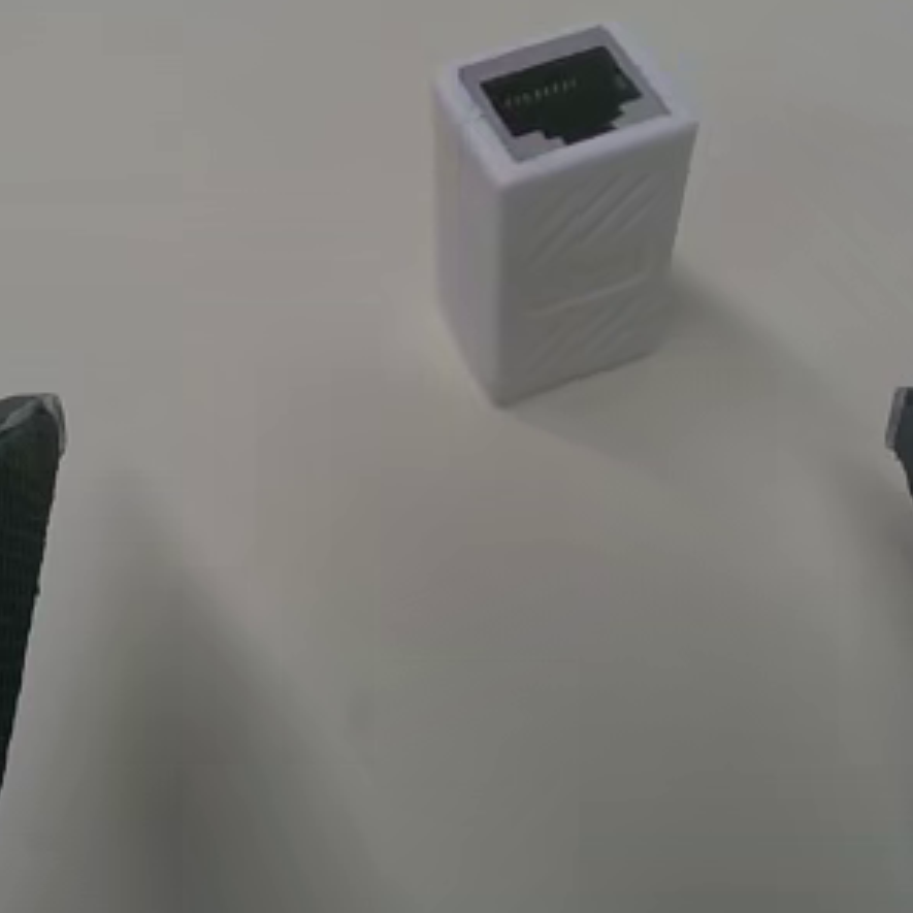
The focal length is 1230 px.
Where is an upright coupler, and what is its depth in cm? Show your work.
Pixel: (564, 208)
Endpoints: (437, 215), (679, 215)
Span in pixels = 679 - 437 = 242 px
Actual span ≈ 2.2 cm
Distance = focal length · actual span / span in pixels = 1230 · 2.2 / 242 = 11.2 cm
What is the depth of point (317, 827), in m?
0.098
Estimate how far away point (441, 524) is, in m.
0.117
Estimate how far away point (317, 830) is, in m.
0.098
